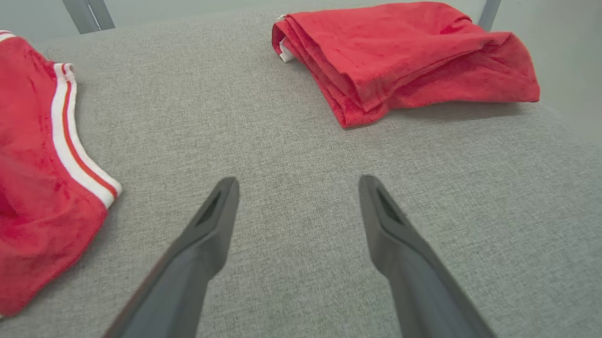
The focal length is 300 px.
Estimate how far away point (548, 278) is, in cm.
15.0
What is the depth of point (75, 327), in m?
0.134
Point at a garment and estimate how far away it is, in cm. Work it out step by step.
Position in the image: (397, 55)
Edges: (310, 71), (526, 50)
Size in pixels = sqrt((526 - 310)^2 + (71 - 50)^2) = 217 px
Real size ≈ 15.2 cm
Distance from the camera = focal length * real size / size in pixels = 300 * 15.2 / 217 = 21.0 cm
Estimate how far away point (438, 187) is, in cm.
18.3
